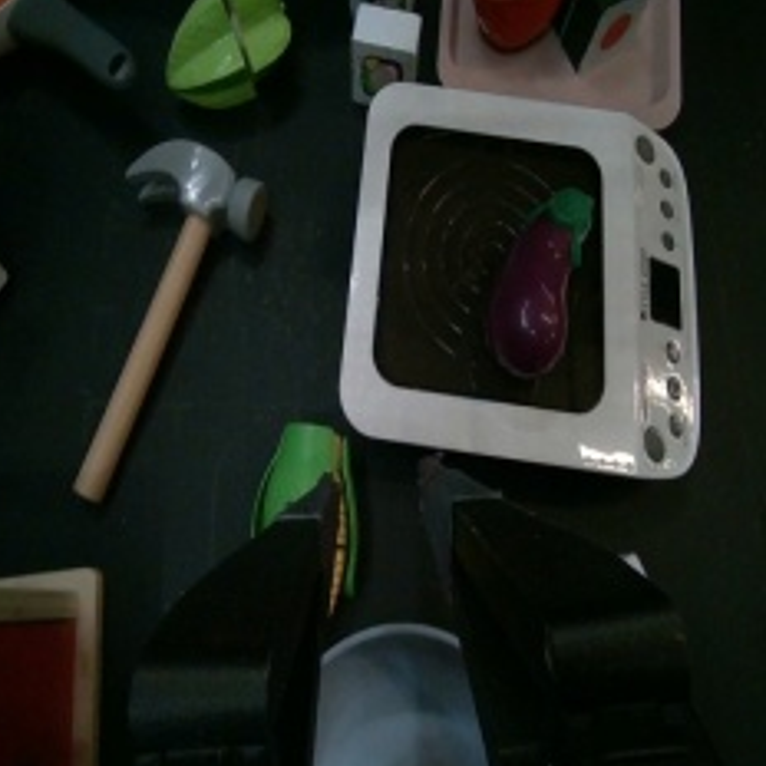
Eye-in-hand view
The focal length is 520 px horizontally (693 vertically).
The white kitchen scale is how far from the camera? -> 10.9 inches.
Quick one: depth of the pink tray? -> 12.9 inches.
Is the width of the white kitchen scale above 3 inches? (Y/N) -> Y.
